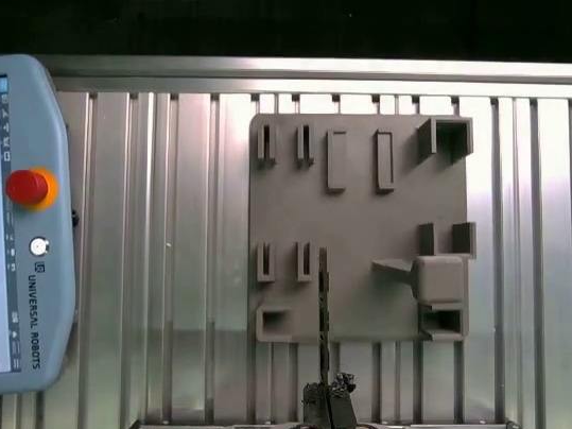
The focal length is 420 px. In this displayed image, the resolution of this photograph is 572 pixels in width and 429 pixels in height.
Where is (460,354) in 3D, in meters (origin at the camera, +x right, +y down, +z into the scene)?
(0.168, 0.134, 0.394)

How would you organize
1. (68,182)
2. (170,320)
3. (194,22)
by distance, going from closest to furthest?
(68,182) → (170,320) → (194,22)

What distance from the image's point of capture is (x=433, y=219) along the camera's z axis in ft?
1.30

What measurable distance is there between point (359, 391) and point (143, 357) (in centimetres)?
20.7

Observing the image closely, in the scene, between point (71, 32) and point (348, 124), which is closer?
point (348, 124)

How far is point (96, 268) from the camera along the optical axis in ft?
1.32

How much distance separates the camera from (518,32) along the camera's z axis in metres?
1.24

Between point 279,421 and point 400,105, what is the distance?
0.33 metres

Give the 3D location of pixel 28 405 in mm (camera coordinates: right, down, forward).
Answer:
(-243, 180, 395)

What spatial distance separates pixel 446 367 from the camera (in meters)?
0.39

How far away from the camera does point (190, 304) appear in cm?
40.0

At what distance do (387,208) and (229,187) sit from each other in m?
0.15

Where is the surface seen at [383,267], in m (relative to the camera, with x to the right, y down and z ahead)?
(0.084, 0.045, 0.358)

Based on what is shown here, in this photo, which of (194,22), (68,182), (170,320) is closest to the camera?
(68,182)

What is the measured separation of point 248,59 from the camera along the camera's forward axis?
0.42m

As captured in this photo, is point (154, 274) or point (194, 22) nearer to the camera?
point (154, 274)

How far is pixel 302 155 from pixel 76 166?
0.22 metres

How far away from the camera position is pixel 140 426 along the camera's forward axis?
379mm

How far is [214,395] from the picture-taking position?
0.39 meters

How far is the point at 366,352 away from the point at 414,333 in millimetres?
48

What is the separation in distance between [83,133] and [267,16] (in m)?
0.97

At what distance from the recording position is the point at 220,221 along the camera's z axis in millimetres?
405
